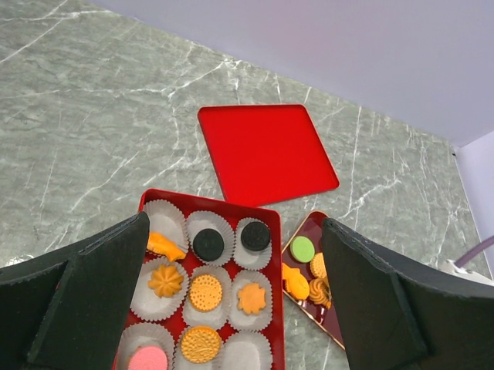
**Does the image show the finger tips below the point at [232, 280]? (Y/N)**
N

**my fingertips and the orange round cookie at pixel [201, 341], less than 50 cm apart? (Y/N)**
Y

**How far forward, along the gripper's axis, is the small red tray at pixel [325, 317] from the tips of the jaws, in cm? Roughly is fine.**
6

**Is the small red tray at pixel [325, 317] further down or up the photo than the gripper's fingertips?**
down

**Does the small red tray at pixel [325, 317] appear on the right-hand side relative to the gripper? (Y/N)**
Y

